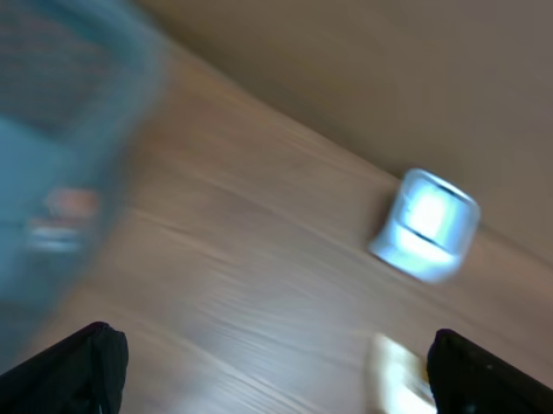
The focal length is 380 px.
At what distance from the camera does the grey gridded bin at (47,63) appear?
34.6 cm
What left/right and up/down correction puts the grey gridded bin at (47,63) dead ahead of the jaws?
20.9 cm to the left, 4.2 cm up
